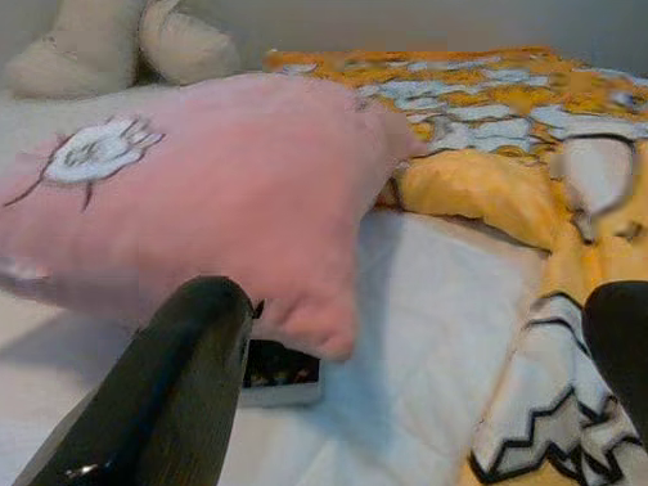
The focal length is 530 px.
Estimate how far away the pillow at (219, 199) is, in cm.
34.4
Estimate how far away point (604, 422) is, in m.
0.326
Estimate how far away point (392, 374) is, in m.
0.361
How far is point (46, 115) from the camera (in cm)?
97.5
